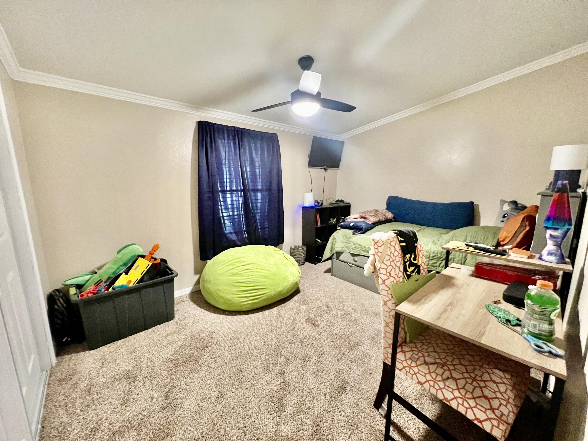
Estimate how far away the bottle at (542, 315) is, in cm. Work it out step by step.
Edge pixels: (546, 281), (535, 337)
True size ≈ 20.3 cm
Apparent size = √((546 − 535)² + (337 − 281)²) = 57 px
Focal length ≈ 220 px
Depth = focal length × true size ÷ apparent size = 220 × 20.3 ÷ 57 = 78.4 cm
